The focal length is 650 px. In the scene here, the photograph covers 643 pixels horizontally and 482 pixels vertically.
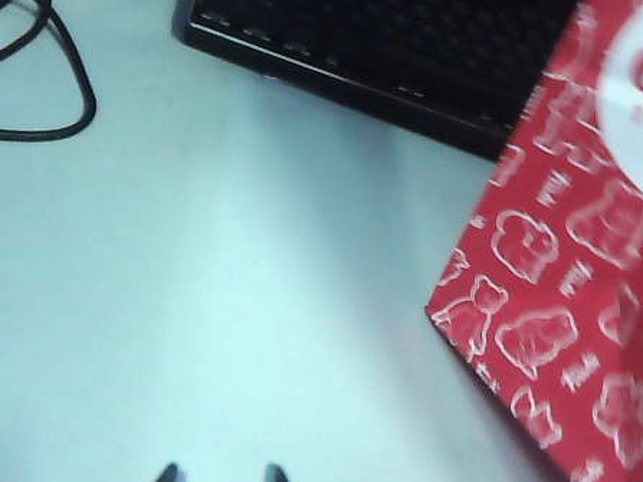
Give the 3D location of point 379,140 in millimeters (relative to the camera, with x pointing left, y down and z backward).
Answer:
(-32, -56, -363)

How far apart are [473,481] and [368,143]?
18.3 centimetres

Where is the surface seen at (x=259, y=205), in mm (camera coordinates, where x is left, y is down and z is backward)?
(27, -16, -286)

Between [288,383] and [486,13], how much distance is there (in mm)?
321

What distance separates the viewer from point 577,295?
225 mm

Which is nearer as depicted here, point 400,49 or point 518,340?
point 518,340

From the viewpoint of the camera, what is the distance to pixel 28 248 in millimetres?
222

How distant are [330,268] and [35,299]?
119mm

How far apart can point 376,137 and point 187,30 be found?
117 mm

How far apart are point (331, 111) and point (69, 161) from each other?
15.5 cm

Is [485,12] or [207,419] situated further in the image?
[485,12]

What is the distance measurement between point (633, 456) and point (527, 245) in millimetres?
74

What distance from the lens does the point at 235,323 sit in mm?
240

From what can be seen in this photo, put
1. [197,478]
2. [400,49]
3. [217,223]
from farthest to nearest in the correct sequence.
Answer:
[400,49], [217,223], [197,478]

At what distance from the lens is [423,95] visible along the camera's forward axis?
1.236 ft

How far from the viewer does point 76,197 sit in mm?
245

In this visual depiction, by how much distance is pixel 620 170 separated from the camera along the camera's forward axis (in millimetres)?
206

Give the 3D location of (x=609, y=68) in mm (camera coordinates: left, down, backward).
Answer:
(-88, -53, -204)

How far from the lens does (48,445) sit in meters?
0.18

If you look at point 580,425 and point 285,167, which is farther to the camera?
point 285,167

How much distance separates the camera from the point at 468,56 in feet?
1.31

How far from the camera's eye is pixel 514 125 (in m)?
0.39

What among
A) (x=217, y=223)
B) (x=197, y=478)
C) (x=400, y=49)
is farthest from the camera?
(x=400, y=49)
